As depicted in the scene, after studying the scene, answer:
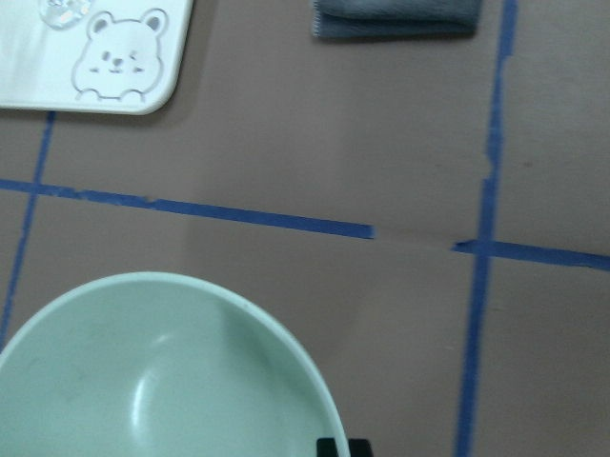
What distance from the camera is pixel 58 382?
6.92 inches

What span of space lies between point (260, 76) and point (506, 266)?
0.234 meters

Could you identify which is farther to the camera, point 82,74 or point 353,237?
point 82,74

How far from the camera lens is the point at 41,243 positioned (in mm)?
402

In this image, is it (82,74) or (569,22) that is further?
(82,74)

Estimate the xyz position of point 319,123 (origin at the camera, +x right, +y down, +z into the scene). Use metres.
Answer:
(0.010, -0.079, 0.335)

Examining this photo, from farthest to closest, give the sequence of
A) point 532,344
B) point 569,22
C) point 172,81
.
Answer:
point 172,81 > point 569,22 > point 532,344

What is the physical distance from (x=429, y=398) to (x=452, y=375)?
0.021m

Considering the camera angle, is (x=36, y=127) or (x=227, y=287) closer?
(x=227, y=287)

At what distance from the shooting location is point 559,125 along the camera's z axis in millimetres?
283

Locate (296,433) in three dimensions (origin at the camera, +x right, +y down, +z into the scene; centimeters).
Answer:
(-0.4, 8.3, 17.7)

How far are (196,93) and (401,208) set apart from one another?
0.201 m

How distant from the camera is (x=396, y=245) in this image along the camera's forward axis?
0.303 metres

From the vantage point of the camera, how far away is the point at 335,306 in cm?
30.9

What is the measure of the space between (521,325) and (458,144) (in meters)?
0.124

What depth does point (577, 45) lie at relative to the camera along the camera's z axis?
0.288 m

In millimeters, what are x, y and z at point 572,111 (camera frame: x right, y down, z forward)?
(171, -74, 282)

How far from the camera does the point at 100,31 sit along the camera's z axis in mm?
419

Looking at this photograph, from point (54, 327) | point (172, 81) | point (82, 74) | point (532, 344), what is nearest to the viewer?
point (54, 327)

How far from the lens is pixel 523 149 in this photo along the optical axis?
0.287 metres

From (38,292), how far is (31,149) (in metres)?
0.139

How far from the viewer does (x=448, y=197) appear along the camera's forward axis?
11.70 inches

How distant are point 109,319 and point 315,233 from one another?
172 mm
